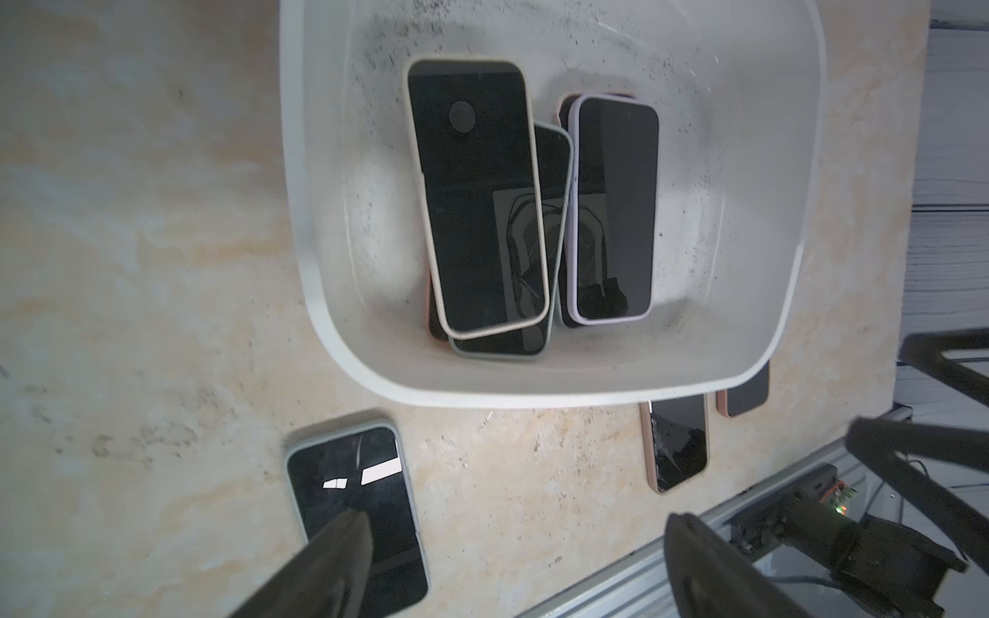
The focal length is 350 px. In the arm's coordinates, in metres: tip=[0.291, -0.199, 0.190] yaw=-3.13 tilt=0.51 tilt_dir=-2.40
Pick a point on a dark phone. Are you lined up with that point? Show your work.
Dark phone: at (675, 419)
Going straight down, the gripper lands at: (434, 402)
Error right in the image ≈ 0.253 m
Error up in the image ≈ -0.073 m
Image right, in the arm's axes = (cos(yaw), sin(yaw)) = (cos(-3.13), sin(-3.13)) = (-1.000, -0.012)
Image up, in the arm's axes = (-sin(yaw), cos(yaw)) = (0.012, -1.000)
Move = error right · image right + error up · image up = 0.253 · (-1.000, -0.012) + (-0.073) · (0.012, -1.000) = (-0.254, 0.070) m
Goal = tip + move = (0.291, -0.199) + (-0.254, 0.070) = (0.037, -0.129) m
Length of the move = √((-0.254)² + 0.070²) = 0.263 m
Lined up (within 0.02 m)? 0.263 ≥ 0.02, so no
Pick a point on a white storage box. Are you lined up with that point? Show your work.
White storage box: at (722, 61)
Going straight down, the gripper lands at: (434, 402)
Error right in the image ≈ 0.258 m
Error up in the image ≈ 0.229 m
Image right, in the arm's axes = (cos(yaw), sin(yaw)) = (cos(-3.13), sin(-3.13)) = (-1.000, -0.012)
Image up, in the arm's axes = (-sin(yaw), cos(yaw)) = (0.012, -1.000)
Move = error right · image right + error up · image up = 0.258 · (-1.000, -0.012) + 0.229 · (0.012, -1.000) = (-0.255, -0.232) m
Goal = tip + move = (0.291, -0.199) + (-0.255, -0.232) = (0.036, -0.431) m
Length of the move = √((-0.255)² + (-0.232)²) = 0.345 m
Lined up (within 0.02 m)? 0.345 ≥ 0.02, so no
